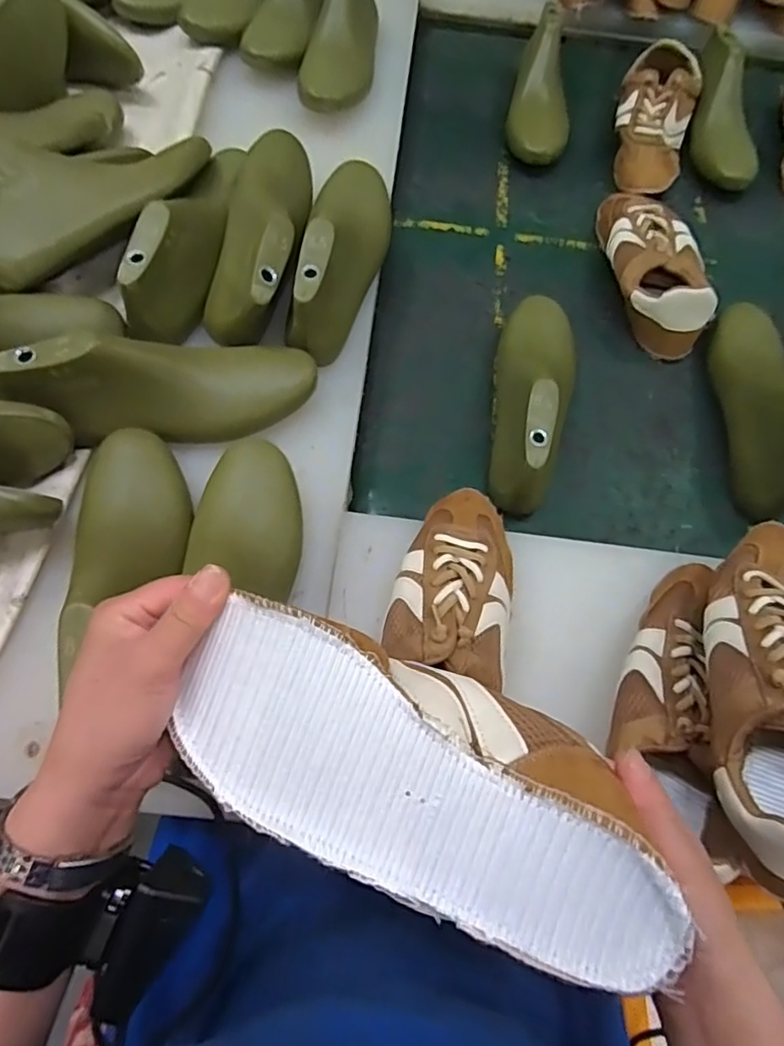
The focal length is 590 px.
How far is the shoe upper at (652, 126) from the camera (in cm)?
78.4
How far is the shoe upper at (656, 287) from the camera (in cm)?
67.4
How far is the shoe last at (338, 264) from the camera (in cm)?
56.9
